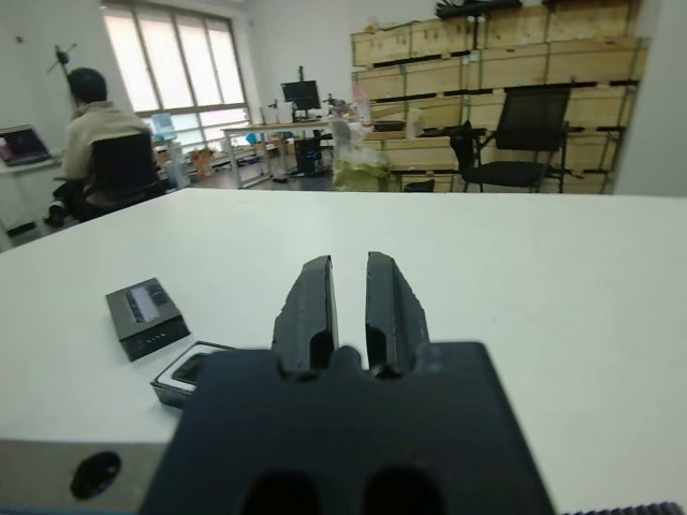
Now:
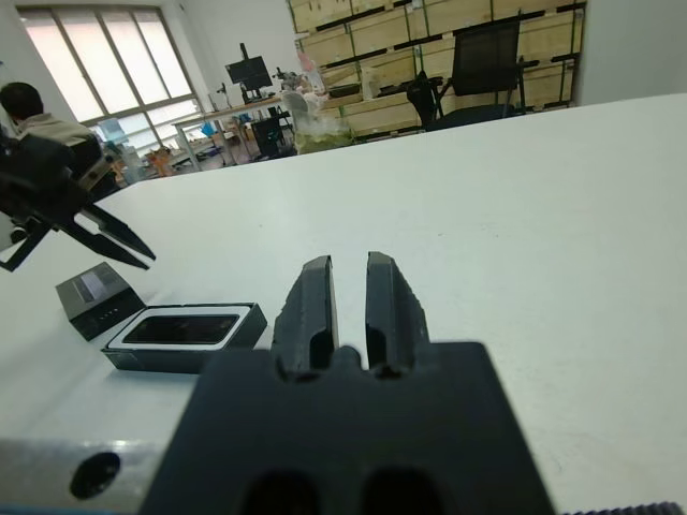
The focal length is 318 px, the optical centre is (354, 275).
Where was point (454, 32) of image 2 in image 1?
[505, 89]
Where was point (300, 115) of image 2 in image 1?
[342, 142]
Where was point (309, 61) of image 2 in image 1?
[361, 94]
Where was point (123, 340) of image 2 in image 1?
[172, 376]
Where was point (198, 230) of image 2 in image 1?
[243, 256]
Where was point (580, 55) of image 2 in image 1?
[626, 129]
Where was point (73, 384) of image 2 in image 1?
[114, 409]
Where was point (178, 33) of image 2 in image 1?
[243, 46]
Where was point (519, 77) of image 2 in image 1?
[562, 141]
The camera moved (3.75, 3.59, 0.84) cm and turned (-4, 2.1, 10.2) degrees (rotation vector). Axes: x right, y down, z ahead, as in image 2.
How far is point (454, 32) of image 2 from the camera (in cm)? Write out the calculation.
Match in image 1: (505, 89)
Lens distortion: small
Corrected for the turn = (505, 89) rotated by (4, -2.1, -10.2) degrees = (460, 37)
Disparity in x = 460 − 454 = 6 px, too small to triangulate
Depth by eye ≈ 221.9 cm
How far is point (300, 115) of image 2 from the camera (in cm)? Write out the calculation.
Match in image 1: (342, 142)
Lens distortion: small
Corrected for the turn = (342, 142) rotated by (4, -2.1, -10.2) degrees = (304, 120)
Disparity in y = 120 − 115 = 5 px, too small to triangulate
Depth by eye ≈ 253.4 cm
